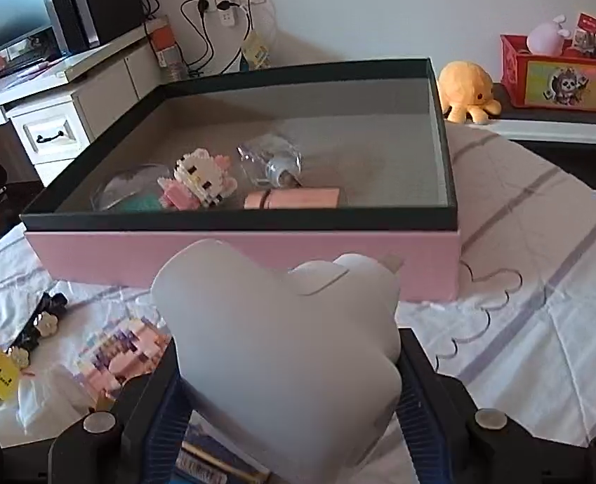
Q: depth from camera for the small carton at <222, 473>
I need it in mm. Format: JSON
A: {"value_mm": 150}
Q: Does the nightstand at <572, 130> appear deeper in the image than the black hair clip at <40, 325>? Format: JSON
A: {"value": true}
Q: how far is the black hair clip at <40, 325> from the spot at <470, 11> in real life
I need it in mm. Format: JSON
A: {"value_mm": 1321}
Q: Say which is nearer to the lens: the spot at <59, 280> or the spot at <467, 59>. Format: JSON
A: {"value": "spot at <59, 280>"}
